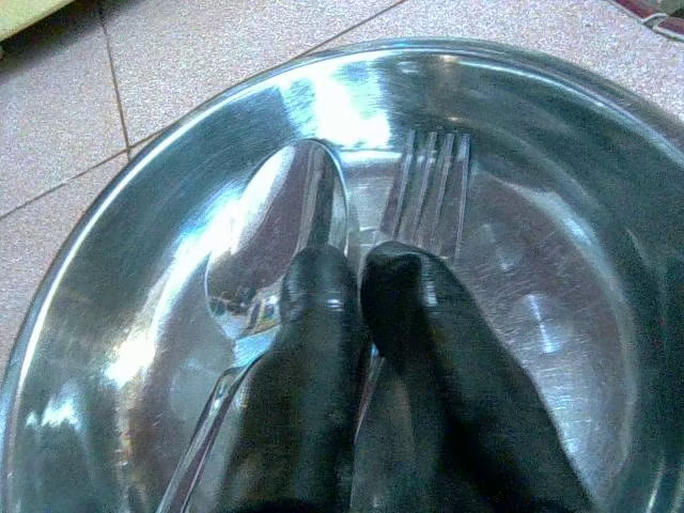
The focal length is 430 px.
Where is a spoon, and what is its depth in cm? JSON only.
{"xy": [291, 208], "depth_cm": 13.0}
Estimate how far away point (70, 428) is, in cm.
11.1
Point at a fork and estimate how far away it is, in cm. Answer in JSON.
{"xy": [423, 214], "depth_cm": 12.5}
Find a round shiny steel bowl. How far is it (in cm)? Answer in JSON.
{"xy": [571, 264], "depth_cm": 11.2}
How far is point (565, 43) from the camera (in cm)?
14.6
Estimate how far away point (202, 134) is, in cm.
13.8
